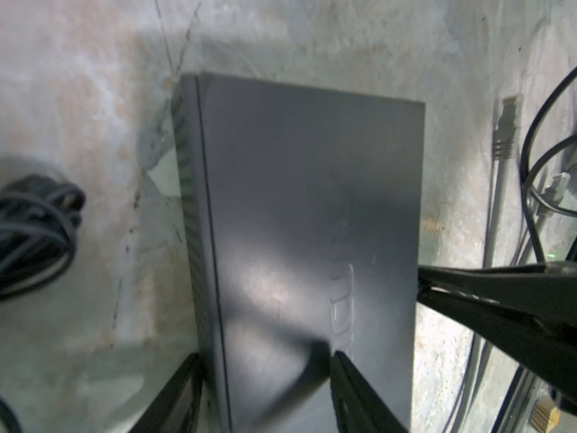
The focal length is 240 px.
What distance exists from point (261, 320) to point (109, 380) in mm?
56

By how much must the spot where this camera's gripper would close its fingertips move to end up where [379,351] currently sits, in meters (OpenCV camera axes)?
(0.049, 0.002, 0.018)

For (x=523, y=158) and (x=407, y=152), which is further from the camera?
(x=523, y=158)

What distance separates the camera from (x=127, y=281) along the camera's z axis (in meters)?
0.076

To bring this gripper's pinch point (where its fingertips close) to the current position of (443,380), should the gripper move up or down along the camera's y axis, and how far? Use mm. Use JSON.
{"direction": "down", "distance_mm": 74}

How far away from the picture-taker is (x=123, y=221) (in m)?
0.074

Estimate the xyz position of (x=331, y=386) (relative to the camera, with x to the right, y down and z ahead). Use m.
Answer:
(0.016, 0.061, 0.093)

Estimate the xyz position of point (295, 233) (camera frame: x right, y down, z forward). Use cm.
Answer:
(0.2, 0.5, 8.2)

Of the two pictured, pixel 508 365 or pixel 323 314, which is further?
pixel 508 365

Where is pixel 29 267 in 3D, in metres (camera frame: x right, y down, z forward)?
(-0.070, 0.013, 0.059)

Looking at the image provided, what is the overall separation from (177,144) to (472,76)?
0.665 feet

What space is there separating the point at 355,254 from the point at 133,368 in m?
0.090

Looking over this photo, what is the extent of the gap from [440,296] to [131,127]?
16.3 cm

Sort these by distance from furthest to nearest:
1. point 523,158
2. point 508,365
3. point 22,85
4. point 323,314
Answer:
point 508,365, point 523,158, point 323,314, point 22,85

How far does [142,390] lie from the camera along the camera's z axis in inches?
3.25

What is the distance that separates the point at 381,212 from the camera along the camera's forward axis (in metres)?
0.104

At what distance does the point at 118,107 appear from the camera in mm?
71

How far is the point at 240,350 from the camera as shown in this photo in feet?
0.245

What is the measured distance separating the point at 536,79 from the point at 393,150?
0.233 m

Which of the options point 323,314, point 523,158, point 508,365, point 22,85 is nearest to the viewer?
point 22,85

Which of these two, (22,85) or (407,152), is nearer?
(22,85)

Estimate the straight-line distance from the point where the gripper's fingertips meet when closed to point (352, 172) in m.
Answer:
0.076

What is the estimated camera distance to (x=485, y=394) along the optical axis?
26.5 centimetres

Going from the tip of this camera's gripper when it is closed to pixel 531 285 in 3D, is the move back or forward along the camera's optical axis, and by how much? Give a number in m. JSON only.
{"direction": "forward", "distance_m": 0.024}

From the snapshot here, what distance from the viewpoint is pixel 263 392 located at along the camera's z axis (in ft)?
0.263

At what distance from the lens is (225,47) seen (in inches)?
3.44

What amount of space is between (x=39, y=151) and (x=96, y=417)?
82 mm
